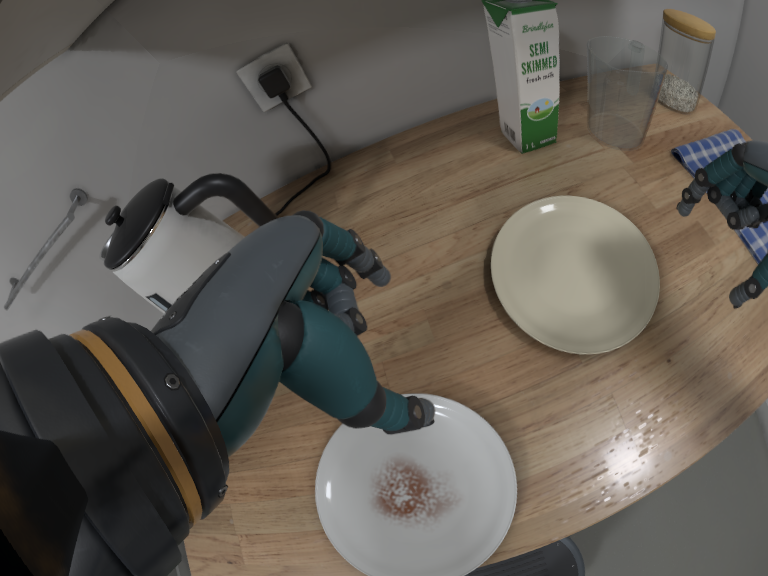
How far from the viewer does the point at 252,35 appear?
0.337 metres

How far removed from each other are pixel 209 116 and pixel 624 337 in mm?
616

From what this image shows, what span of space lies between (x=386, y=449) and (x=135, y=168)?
0.580 meters

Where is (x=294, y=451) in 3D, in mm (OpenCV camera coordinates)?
(-103, 188, 341)

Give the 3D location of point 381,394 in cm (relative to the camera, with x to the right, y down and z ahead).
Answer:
(-0.1, 4.2, 12.6)

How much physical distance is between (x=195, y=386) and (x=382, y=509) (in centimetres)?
29.5

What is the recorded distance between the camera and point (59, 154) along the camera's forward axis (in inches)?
13.34

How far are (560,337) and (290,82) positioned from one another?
1.580ft

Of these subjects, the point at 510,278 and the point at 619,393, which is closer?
the point at 619,393

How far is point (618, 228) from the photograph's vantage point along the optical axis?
32.4 cm

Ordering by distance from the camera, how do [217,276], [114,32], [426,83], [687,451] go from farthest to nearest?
[426,83]
[114,32]
[687,451]
[217,276]

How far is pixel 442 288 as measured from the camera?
37.9cm

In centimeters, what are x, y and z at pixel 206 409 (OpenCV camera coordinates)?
(-4.0, 2.7, 6.4)

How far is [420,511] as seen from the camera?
0.269 meters

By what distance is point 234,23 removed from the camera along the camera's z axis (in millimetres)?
313

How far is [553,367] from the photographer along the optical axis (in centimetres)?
29.8

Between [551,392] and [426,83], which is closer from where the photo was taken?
[551,392]

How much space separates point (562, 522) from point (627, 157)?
48.1 cm

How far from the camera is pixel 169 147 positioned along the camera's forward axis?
0.432 metres

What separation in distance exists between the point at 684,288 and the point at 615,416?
177 millimetres

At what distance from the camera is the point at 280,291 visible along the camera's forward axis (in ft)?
0.321

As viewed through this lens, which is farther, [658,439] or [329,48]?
[329,48]

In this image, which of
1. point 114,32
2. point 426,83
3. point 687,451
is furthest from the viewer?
point 426,83
